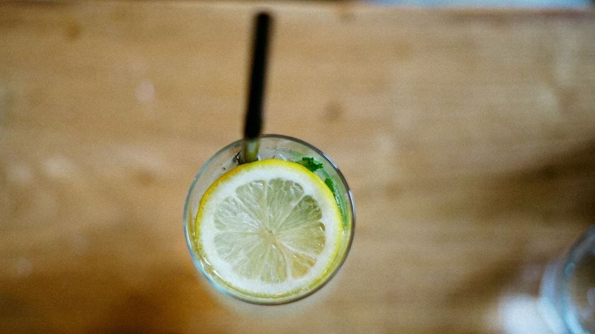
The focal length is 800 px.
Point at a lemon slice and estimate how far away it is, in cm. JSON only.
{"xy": [269, 228], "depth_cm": 34.8}
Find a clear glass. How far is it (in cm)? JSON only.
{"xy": [267, 152], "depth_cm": 35.8}
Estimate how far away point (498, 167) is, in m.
0.38
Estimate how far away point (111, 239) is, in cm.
37.2
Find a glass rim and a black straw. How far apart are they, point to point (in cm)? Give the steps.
Glass rim: at (230, 291), depth ≈ 33.2 cm
Black straw: at (257, 86), depth ≈ 32.3 cm
Gap across the image ≈ 8.6 cm
Depth gap = 33.2 − 32.3 = 0.9 cm
Straight-line distance = √(gap across the image² + depth gap²) = √(8.6² + 0.9²) = 8.6 cm
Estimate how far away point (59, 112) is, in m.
0.39
